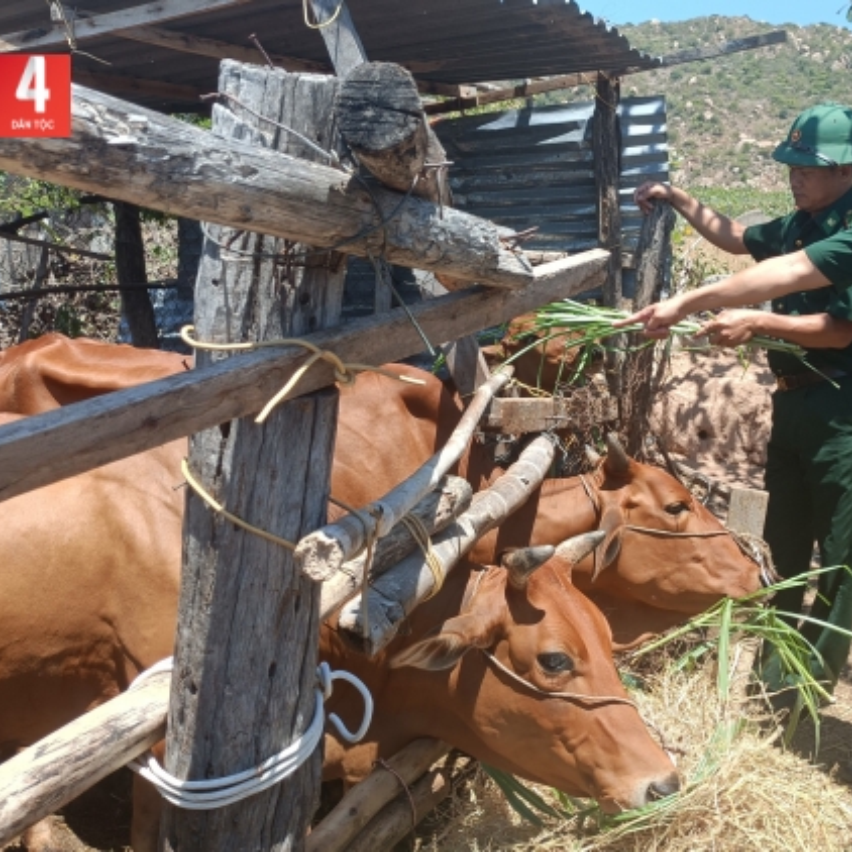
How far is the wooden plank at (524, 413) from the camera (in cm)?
420.7
